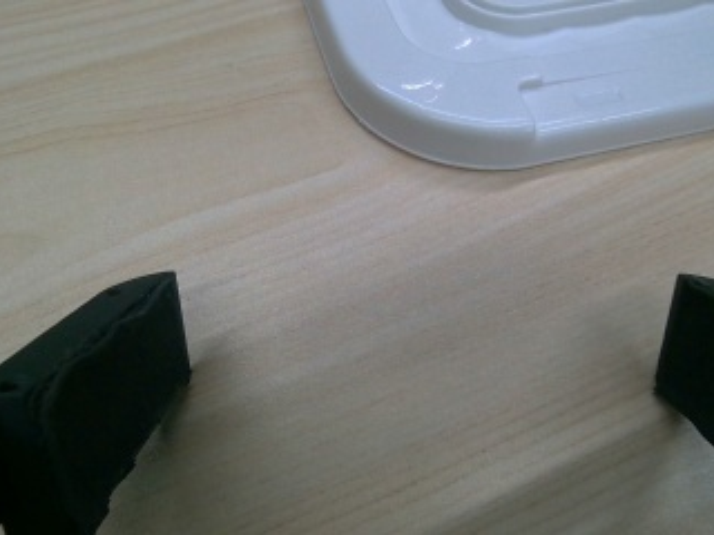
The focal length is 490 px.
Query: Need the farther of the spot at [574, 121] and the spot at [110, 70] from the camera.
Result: the spot at [110, 70]
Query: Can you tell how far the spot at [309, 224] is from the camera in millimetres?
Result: 114 mm
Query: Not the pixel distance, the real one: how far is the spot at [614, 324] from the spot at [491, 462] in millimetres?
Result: 40 mm
